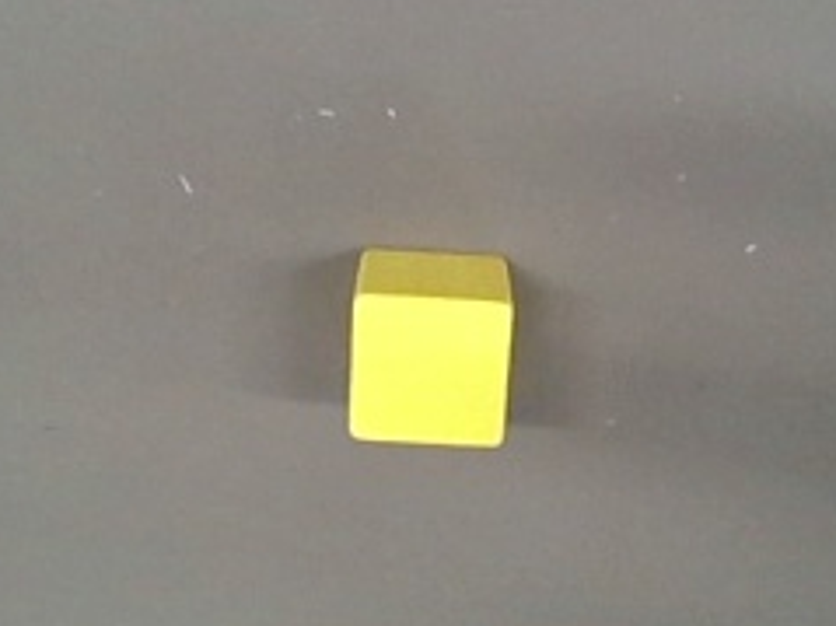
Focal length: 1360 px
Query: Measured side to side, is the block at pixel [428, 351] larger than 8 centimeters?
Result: No.
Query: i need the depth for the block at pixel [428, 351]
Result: ~42.6 centimeters.
